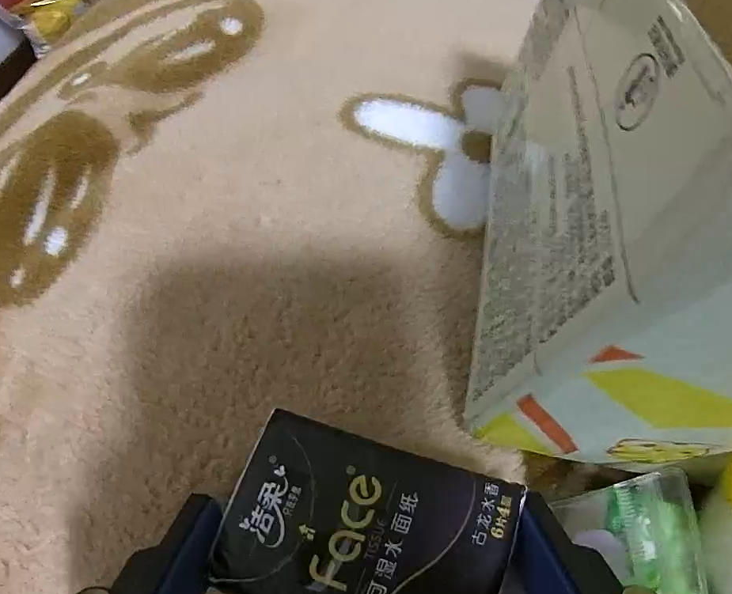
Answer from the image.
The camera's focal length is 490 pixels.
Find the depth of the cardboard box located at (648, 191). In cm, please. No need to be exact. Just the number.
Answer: 6
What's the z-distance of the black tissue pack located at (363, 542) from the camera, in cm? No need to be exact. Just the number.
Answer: 9
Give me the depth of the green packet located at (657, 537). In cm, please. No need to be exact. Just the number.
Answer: 10
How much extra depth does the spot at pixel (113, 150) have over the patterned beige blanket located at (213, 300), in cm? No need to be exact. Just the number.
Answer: 3
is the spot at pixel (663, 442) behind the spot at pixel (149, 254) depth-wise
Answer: No
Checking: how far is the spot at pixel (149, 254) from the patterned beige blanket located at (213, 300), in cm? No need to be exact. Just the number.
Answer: 3
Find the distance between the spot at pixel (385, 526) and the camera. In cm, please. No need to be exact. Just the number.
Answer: 10
